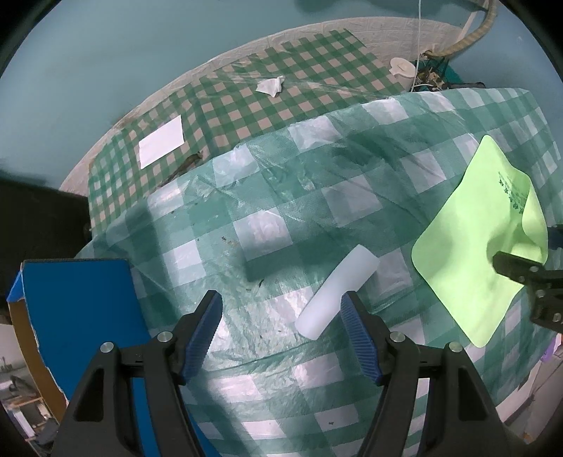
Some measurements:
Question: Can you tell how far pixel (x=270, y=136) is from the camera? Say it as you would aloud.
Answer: six inches

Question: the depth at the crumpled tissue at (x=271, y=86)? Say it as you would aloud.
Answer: twenty inches

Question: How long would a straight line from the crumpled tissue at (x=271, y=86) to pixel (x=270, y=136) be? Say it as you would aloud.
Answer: nineteen inches

